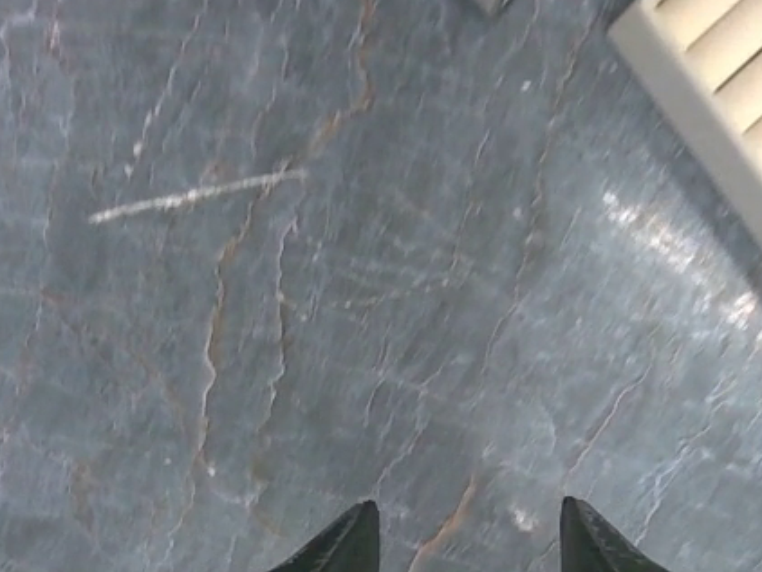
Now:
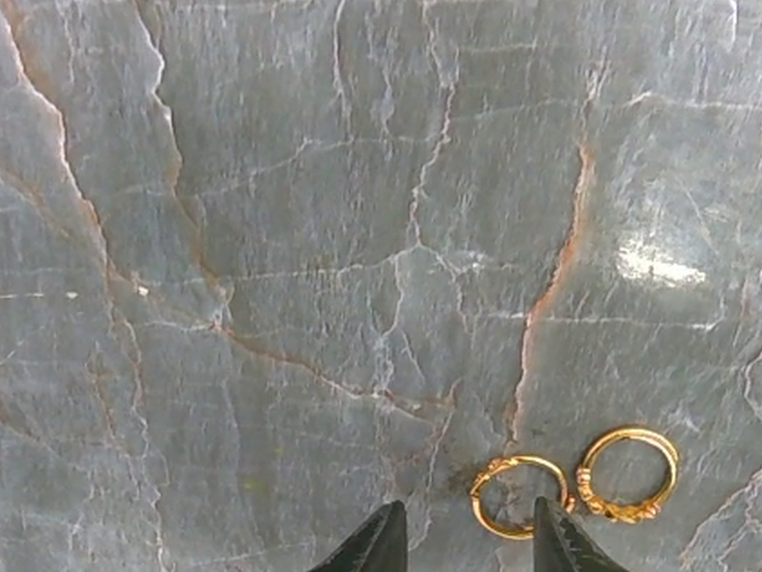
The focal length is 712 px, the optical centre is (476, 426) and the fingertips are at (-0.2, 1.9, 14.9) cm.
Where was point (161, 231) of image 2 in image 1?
[240, 446]
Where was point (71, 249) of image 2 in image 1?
[181, 438]
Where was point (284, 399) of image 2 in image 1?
[266, 555]
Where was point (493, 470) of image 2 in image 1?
out of view
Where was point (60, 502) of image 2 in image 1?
out of view
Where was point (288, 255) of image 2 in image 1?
[305, 479]
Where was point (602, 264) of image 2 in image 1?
[465, 532]
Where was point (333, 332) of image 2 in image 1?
[312, 526]
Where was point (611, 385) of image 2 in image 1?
out of view
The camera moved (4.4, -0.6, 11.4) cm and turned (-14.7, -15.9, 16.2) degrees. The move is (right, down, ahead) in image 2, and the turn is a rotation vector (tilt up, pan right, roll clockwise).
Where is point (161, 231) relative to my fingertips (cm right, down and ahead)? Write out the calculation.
In image 1: (240, 446)
Lens distortion: small
Corrected for the turn = (240, 446) rotated by (14.7, 15.9, -16.2) degrees = (431, 302)
Disparity in x = 431 - 161 = 270 px
Pixels from centre = 431 - 476 = -45 px
Depth = (focal length * move right - pixels from centre * move ahead) / disparity = (712 * 4.4 - (-45) * 11.4) / 270 = (3132.8 - (-513)) / 270 = 3645.8 / 270 = 13.5 cm
Right of the camera = (x - centre x) * depth / focal length = (161 - 476) * 13.5 / 712 = -6.0 cm
Down from the camera = (y - centre y) * depth / focal length = (231 - 426) * 13.5 / 712 = -3.7 cm
Offset = (right, down, depth) - fingertips = (-6.0, -3.7, 13.5) - (-0.2, 1.9, 14.9) = (-5.8, -5.6, -1.4) cm
Would the fingertips close on that exact spot? no
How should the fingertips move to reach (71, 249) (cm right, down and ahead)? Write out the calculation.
In image 1: (181, 438)
Lens distortion: small
Corrected for the turn = (181, 438) rotated by (14.7, 15.9, -16.2) degrees = (378, 311)
Disparity in x = 378 - 71 = 307 px
Pixels from centre = 378 - 476 = -98 px
Depth = (focal length * move right - pixels from centre * move ahead) / disparity = (712 * 4.4 - (-98) * 11.4) / 307 = (3132.8 - (-1117.2)) / 307 = 4250 / 307 = 13.8 cm
Right of the camera ~ -8.0 cm
Down from the camera ~ -3.5 cm
Offset = (right, down, depth) - fingertips = (-8.0, -3.5, 13.8) - (-0.2, 1.9, 14.9) = (-7.8, -5.4, -1.1) cm
Would the fingertips close on that exact spot? no
